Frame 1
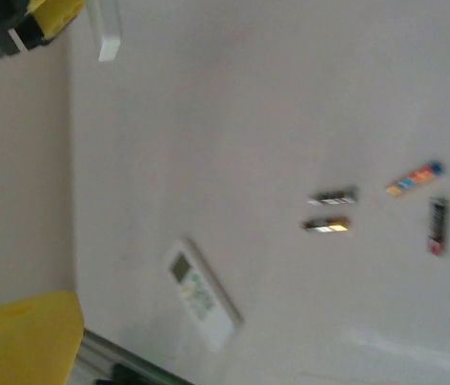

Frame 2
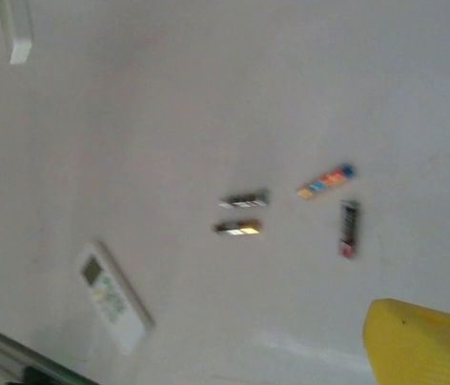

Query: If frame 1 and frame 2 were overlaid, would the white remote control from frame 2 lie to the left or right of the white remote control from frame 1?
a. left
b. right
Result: a
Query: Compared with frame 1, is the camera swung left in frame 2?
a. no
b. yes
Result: a
